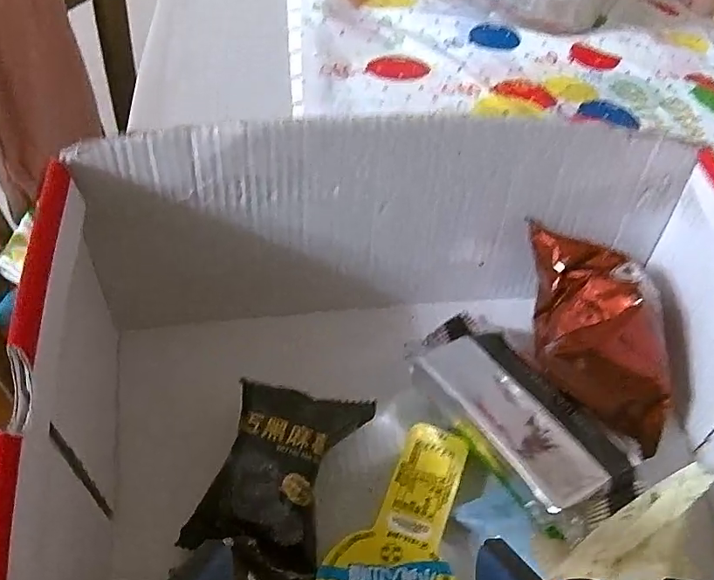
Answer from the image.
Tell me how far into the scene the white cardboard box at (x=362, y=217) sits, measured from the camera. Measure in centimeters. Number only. 28.2
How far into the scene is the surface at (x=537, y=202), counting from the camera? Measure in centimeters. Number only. 28.7
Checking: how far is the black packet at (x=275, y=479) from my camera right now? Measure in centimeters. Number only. 23.1
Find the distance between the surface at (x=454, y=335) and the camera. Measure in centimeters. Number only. 30.2
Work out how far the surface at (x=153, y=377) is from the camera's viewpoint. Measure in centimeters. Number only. 29.0
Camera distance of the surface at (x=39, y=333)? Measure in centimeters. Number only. 18.5
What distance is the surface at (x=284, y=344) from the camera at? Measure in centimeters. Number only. 30.6
